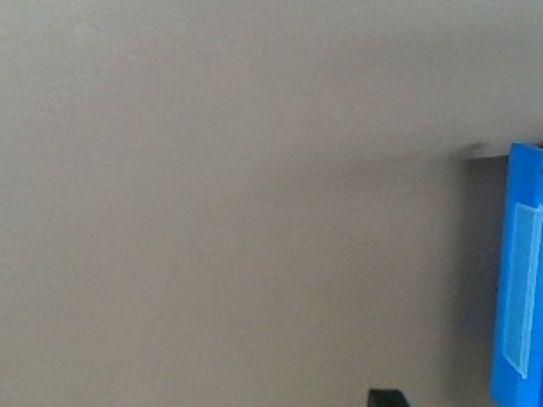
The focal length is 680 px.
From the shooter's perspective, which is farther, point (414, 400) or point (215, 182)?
point (414, 400)

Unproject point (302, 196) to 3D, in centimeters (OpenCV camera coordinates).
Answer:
(2.8, -0.7, 62.5)

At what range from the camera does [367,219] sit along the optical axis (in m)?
0.636

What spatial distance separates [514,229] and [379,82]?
0.594ft

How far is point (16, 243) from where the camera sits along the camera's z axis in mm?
611

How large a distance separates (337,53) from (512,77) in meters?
0.156

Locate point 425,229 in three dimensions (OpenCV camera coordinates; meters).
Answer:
(0.141, 0.024, 0.644)

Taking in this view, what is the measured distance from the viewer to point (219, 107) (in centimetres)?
59.3

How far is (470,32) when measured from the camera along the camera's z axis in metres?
0.596

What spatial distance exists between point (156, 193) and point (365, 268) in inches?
8.21

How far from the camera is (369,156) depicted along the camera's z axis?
0.620 m

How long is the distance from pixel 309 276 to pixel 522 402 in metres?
0.218

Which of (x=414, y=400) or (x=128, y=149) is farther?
(x=414, y=400)

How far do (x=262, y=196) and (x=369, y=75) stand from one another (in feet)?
0.468

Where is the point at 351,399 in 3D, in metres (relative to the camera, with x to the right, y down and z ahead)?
(0.078, 0.193, 0.687)

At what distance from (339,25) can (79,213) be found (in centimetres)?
28.6

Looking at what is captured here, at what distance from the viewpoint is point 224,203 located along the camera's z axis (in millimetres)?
620

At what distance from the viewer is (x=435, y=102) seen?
2.006ft

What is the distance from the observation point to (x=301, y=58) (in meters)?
0.588

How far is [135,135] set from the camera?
1.945 feet

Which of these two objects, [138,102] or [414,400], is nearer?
[138,102]
